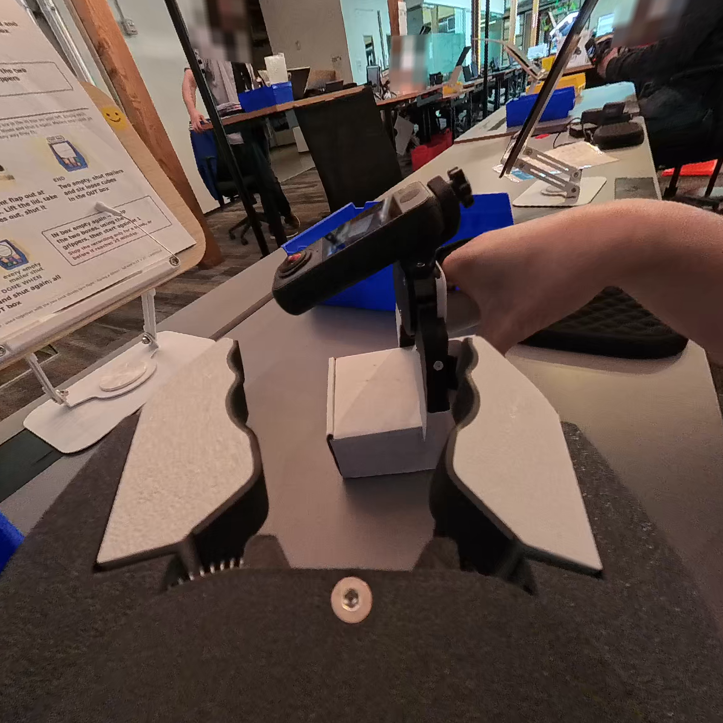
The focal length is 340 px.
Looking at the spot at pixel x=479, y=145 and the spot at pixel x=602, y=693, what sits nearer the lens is the spot at pixel x=602, y=693.
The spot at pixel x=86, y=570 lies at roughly six centimetres from the camera.
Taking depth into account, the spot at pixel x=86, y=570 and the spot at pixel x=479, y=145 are one hundred ninety-two centimetres apart.
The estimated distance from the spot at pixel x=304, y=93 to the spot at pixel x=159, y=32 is three hundred nineteen centimetres.
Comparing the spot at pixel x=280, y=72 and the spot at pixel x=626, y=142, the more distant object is the spot at pixel x=280, y=72.
